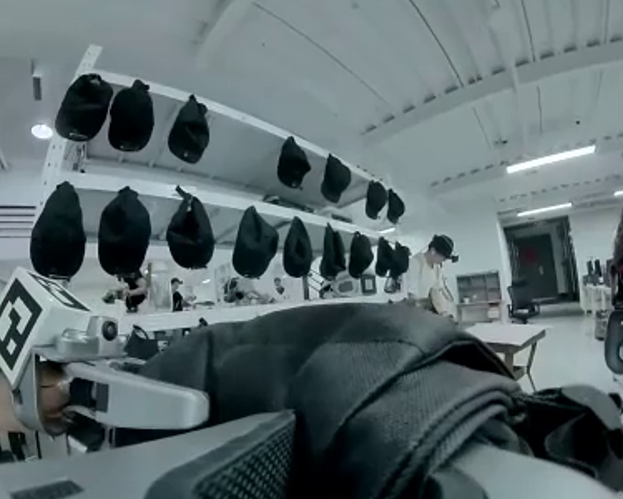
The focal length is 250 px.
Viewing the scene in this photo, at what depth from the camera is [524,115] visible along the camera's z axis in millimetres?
2138

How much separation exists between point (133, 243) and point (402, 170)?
12.645 feet

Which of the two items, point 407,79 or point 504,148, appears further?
point 504,148

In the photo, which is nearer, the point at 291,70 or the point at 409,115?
the point at 291,70

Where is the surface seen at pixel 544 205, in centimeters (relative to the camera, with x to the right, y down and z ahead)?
(454.9, -104.6, 387.5)

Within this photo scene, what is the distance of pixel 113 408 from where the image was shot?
0.346 feet

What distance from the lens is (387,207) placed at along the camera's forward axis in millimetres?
1821

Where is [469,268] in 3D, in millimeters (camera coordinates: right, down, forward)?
(3059, 298, 4349)

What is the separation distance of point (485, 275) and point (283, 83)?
4.502 m

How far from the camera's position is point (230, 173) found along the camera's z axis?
4.991 feet

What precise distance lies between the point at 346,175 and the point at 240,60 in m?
1.424

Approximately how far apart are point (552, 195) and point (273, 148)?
5536mm

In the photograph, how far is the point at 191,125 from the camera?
2.722 ft

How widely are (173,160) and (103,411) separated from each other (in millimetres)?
1474

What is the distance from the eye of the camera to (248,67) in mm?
1880

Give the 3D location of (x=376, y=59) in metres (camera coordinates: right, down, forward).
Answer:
(0.515, -1.619, 1.868)

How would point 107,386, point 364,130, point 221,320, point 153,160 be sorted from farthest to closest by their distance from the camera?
point 364,130
point 153,160
point 221,320
point 107,386

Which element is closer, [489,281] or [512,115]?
[512,115]

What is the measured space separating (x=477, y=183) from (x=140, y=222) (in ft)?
15.142

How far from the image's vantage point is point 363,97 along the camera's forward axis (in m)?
2.307

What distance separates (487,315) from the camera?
3943mm

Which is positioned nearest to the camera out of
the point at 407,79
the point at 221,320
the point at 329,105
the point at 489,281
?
the point at 221,320

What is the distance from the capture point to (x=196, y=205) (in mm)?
823
